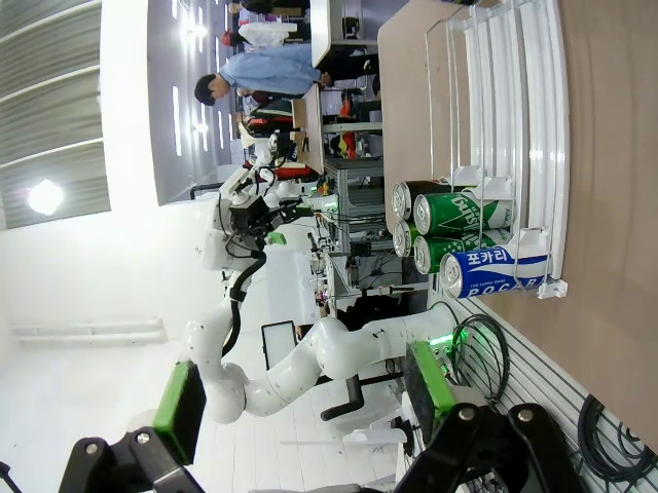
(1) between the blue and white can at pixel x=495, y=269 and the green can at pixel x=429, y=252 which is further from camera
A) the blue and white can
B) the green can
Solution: B) the green can
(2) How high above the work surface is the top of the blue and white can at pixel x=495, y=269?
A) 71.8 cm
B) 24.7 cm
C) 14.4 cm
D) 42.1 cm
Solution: C) 14.4 cm
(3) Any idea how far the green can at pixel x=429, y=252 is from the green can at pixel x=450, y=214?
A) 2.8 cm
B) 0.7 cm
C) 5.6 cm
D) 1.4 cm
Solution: C) 5.6 cm
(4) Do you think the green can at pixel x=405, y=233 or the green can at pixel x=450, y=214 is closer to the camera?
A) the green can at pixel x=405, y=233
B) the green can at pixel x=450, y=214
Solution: B) the green can at pixel x=450, y=214
